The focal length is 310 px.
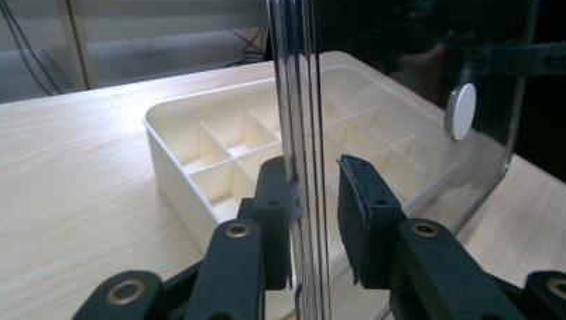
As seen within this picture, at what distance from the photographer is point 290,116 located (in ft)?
0.269

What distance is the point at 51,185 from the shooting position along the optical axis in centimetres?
27.3

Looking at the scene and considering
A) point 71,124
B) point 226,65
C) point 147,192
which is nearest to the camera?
point 147,192

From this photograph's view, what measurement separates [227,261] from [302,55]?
0.052 metres

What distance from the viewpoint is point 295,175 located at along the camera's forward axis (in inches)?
3.38

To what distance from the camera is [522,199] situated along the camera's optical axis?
1.345 ft

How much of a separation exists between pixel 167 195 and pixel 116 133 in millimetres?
116

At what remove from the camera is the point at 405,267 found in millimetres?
67

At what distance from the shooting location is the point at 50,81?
52.67 inches

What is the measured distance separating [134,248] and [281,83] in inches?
8.85

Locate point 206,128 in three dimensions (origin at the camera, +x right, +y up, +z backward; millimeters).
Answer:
(-74, 30, -301)

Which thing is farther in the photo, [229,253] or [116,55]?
[116,55]

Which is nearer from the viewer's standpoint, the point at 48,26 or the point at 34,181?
the point at 34,181

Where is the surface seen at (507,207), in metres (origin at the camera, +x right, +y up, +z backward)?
(0.289, -0.062, -0.389)

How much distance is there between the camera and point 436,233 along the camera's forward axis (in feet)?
0.231

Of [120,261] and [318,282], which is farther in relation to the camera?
[120,261]

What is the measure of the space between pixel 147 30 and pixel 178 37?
572 millimetres

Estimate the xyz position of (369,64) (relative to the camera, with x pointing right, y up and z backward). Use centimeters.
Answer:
(4.1, 4.5, -14.4)

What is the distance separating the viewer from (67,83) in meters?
1.389

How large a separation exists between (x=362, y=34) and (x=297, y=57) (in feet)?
0.218

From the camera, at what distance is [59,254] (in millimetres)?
231

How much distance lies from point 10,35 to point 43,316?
1222 millimetres

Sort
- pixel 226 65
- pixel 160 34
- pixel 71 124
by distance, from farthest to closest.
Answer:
pixel 226 65, pixel 160 34, pixel 71 124
